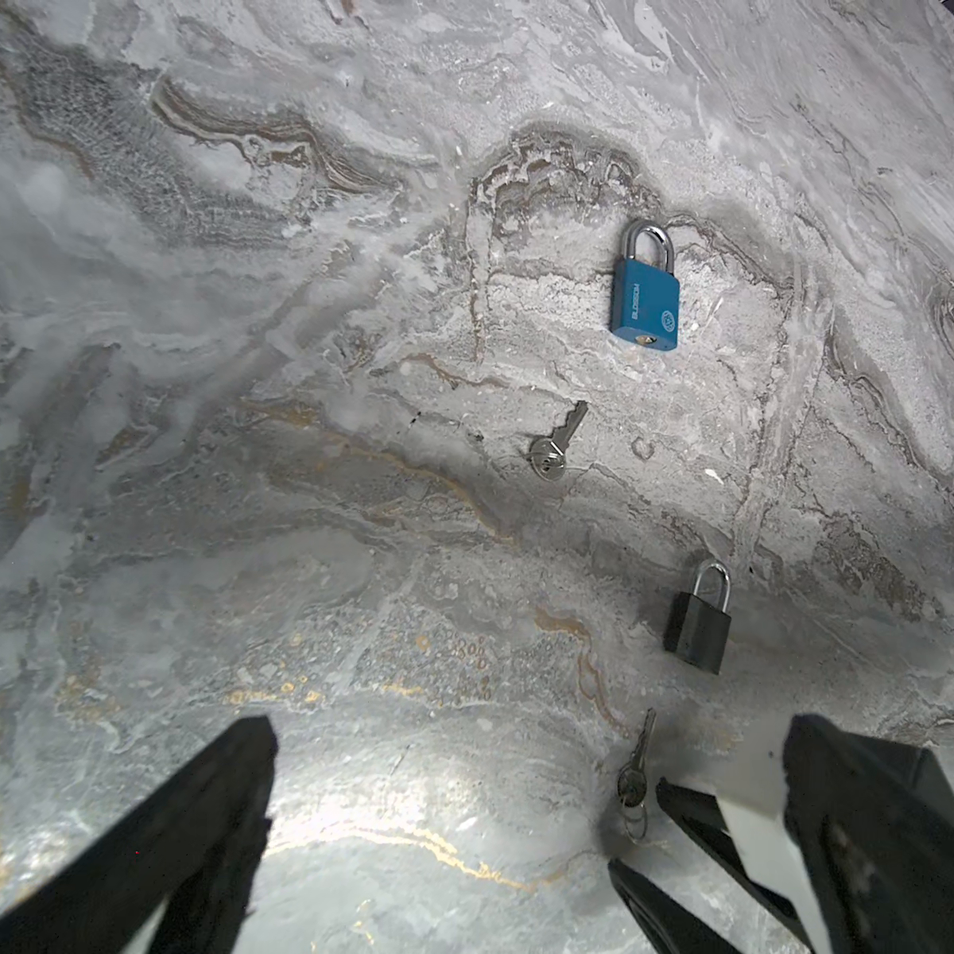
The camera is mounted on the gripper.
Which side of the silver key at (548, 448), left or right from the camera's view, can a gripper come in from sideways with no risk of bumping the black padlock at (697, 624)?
left
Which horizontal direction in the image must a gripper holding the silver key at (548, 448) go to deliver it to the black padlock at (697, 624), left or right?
right
